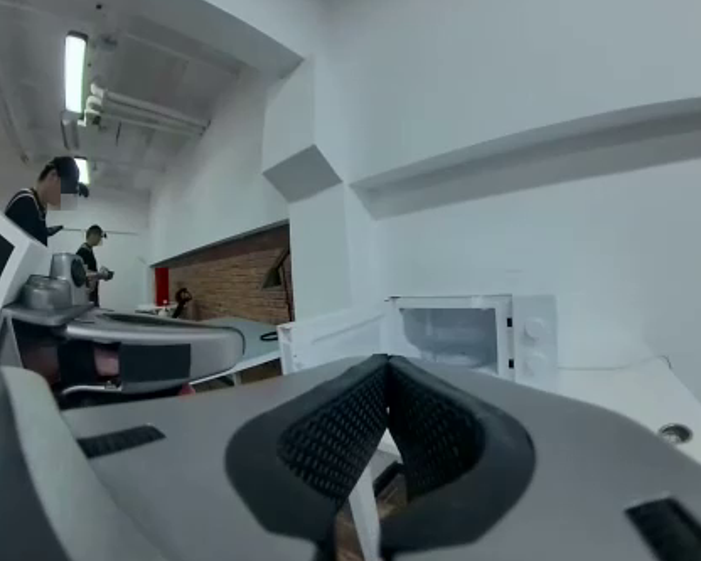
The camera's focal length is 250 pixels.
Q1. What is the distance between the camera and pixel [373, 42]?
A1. Around 86.8 centimetres

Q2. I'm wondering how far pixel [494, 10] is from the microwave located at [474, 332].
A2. Around 116.1 centimetres

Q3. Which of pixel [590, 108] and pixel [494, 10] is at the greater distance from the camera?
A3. Pixel [494, 10]

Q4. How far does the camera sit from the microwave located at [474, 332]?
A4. Around 68.9 centimetres

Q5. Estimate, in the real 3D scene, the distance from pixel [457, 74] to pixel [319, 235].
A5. Around 87.6 centimetres

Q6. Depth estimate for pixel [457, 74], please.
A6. Around 66.3 centimetres

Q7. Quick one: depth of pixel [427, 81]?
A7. Around 74.2 centimetres

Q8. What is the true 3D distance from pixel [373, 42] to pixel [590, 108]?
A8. Around 98.6 centimetres

